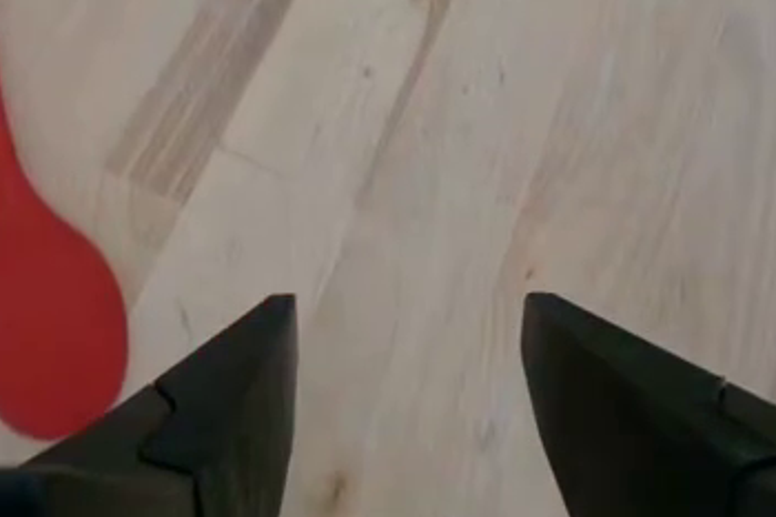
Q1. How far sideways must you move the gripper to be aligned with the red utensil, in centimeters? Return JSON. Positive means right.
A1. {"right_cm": -9}

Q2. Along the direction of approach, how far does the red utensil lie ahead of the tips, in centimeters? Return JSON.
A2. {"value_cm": 7}

